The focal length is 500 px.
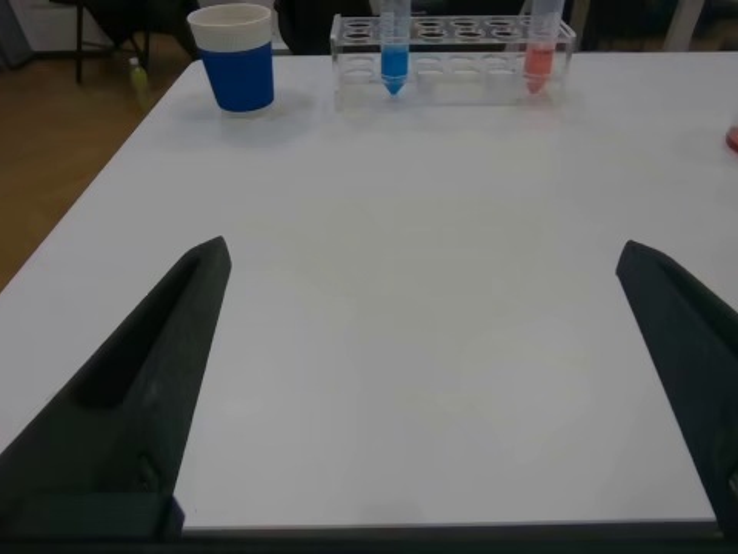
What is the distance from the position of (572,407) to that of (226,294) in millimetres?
212

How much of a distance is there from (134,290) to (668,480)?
315mm

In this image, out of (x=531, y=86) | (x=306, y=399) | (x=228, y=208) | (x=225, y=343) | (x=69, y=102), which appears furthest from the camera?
(x=69, y=102)

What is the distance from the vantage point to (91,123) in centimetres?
215.0

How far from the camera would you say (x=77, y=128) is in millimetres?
2127

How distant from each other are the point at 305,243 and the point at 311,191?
0.07 metres

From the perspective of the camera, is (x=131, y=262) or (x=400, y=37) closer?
(x=131, y=262)

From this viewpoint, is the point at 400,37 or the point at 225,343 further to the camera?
the point at 400,37

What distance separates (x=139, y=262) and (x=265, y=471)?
18.8 centimetres

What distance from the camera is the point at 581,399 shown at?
250 millimetres

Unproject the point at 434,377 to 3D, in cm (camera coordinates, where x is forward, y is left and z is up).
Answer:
(26.4, -3.5, -5.3)

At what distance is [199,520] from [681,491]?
21.0 cm

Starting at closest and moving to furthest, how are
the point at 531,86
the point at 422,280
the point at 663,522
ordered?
the point at 663,522 → the point at 422,280 → the point at 531,86

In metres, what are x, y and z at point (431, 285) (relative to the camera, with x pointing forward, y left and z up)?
(0.316, -0.040, -0.005)

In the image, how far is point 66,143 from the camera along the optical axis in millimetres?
2023

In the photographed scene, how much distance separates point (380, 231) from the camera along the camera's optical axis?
361mm

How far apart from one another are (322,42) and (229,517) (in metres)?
1.23

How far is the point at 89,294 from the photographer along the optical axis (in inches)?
12.70

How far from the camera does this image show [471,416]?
246 millimetres

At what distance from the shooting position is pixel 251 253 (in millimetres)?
347

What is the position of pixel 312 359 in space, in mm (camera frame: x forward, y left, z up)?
(276, 31, -45)

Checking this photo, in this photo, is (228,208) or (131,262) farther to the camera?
(228,208)

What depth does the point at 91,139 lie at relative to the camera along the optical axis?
6.695ft
